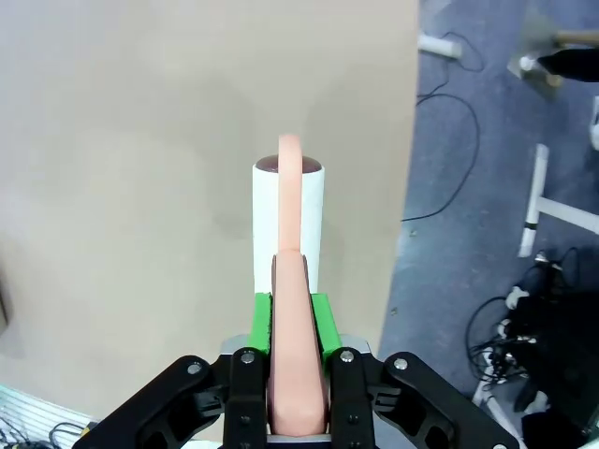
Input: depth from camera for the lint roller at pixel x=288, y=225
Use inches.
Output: 7.1 inches.
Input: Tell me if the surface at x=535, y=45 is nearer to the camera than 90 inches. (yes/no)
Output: Yes.
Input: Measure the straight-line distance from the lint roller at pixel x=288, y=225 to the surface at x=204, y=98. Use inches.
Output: 7.1 inches.
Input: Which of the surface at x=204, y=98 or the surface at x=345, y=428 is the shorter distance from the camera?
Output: The surface at x=345, y=428.
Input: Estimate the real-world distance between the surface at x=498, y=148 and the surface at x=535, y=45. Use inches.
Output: 20.7 inches.
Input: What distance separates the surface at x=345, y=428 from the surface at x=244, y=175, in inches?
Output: 10.1 inches.
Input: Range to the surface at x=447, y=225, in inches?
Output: 47.8 inches.
